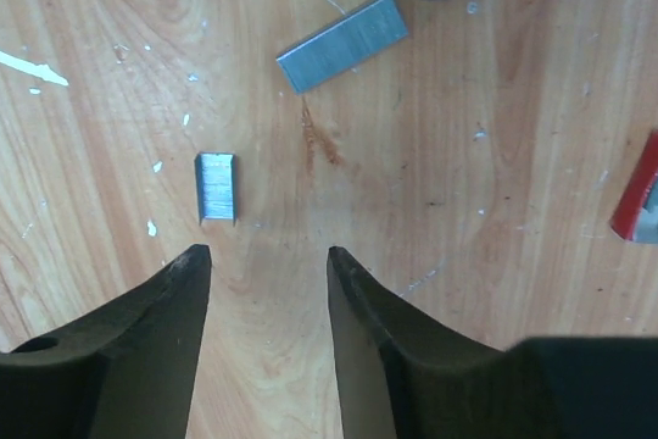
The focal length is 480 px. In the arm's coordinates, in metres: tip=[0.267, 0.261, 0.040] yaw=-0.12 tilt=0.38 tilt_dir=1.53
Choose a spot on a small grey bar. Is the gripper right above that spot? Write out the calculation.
Small grey bar: pixel (371, 28)
Going straight down, the gripper lands at: (272, 217)
Offset right in the picture ≈ 0.029 m
Offset up in the picture ≈ 0.067 m
Picture right, in the arm's axes = (cos(yaw), sin(yaw)) = (cos(-0.12), sin(-0.12)) = (0.993, -0.120)
Picture up, in the arm's axes = (-sin(yaw), cos(yaw)) = (0.120, 0.993)
Move = offset right * picture right + offset up * picture up = 0.029 * (0.993, -0.120) + 0.067 * (0.120, 0.993) = (0.037, 0.063) m
New position = tip + move = (0.267, 0.261) + (0.037, 0.063) = (0.304, 0.324) m
Length of the move = sqrt(0.037^2 + 0.063^2) = 0.073 m
Lined up (within 0.02 m)? 0.073 >= 0.02, so no
